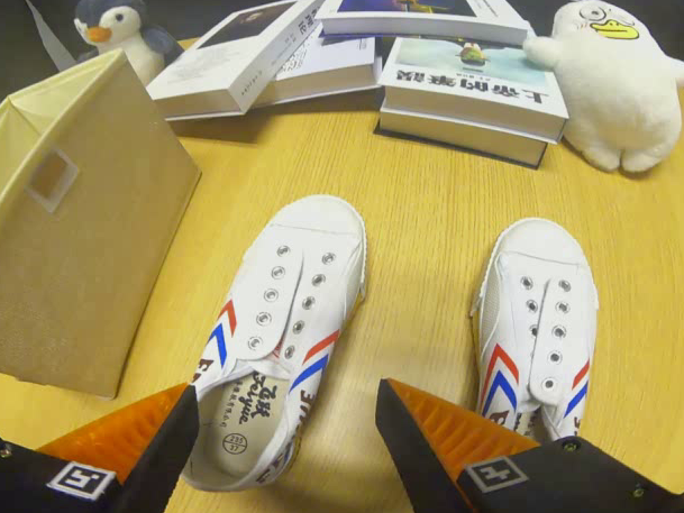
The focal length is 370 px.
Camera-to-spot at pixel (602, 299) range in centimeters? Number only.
24.1
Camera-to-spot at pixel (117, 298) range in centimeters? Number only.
25.0
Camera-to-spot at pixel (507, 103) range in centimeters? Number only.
26.2
